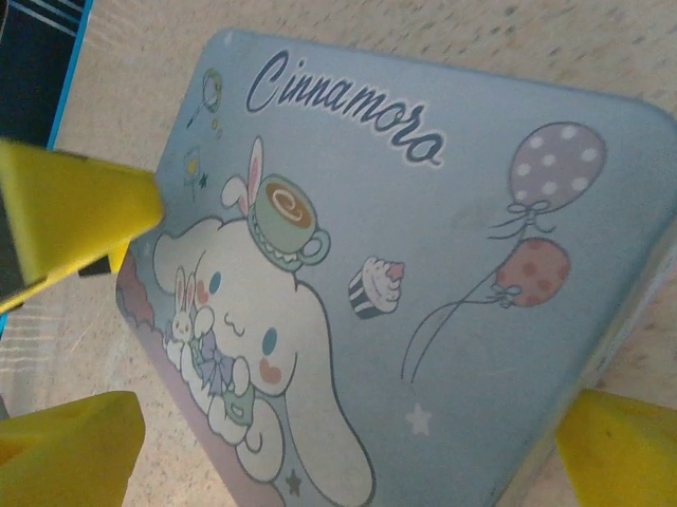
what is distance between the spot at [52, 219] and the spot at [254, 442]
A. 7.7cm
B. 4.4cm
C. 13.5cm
A
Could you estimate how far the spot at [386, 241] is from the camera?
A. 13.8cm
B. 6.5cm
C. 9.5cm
C
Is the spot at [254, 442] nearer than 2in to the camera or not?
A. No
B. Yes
A
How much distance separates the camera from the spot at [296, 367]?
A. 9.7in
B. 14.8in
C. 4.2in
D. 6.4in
C
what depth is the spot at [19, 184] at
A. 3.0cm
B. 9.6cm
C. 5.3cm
B
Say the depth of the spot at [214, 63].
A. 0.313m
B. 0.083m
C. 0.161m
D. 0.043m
C
